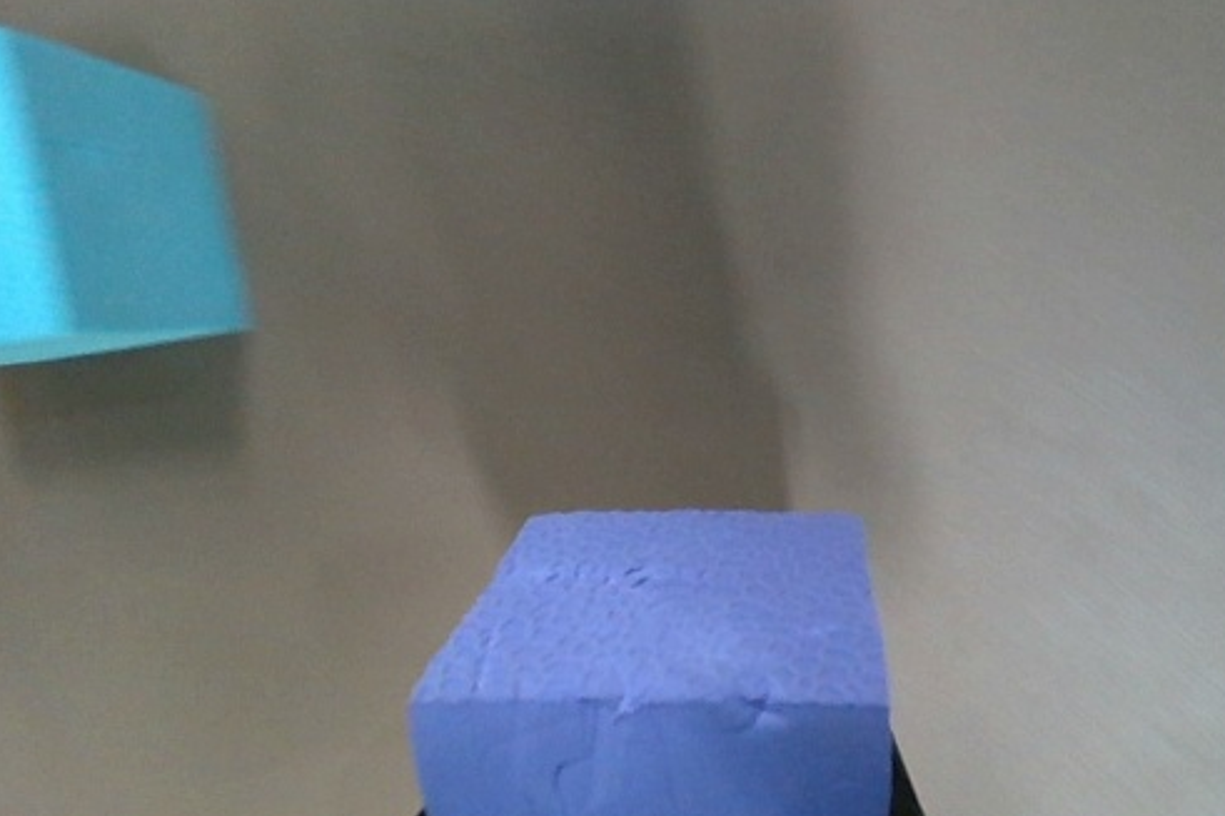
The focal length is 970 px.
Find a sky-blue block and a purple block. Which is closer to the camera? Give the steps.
Sky-blue block: pixel (86, 203), depth ≈ 19.1 cm
Purple block: pixel (652, 739), depth ≈ 11.0 cm
Comparison: 11.0 < 19.1
Closer: purple block
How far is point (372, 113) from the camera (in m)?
0.23
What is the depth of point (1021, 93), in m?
0.21
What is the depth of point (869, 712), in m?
0.11
